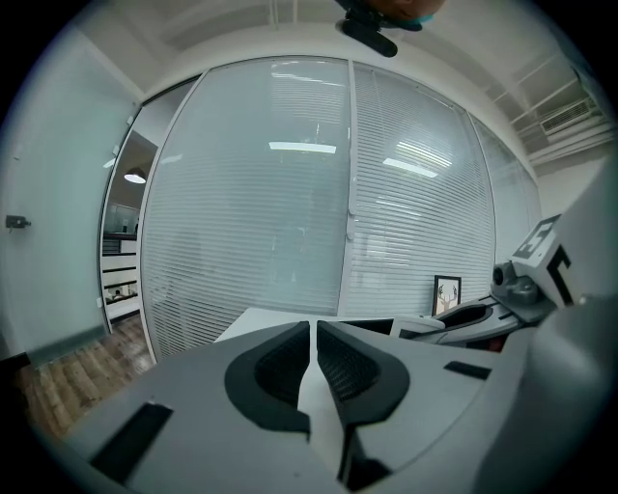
Operator: Tell me the distance from the camera to the point at x=259, y=256. Report lengths in cm.
Robot: 54.6 cm
Operator: Let me check the distance from the point at x=307, y=289 to the point at x=183, y=178. Report lengths in cm.
Robot: 77.9 cm
Operator: What's the distance from my viewpoint to the point at x=307, y=136 (cm)?
Robot: 54.5 cm
Operator: Give me the depth of the point at x=184, y=194. Report lengths in cm.
Robot: 53.6 cm
Operator: How far from the camera would you say the point at x=266, y=204 is (cm)?
Robot: 54.5 cm
Operator: Judge whether the point at x=261, y=295 lies more than 26 cm away from the camera.
Robot: Yep
Operator: what depth is the point at x=307, y=289 at
Report lengths in cm.
Robot: 55.2 cm
Operator: From where this photo was taken, how far away is the point at x=183, y=178 (cm)?
Robot: 53.5 cm
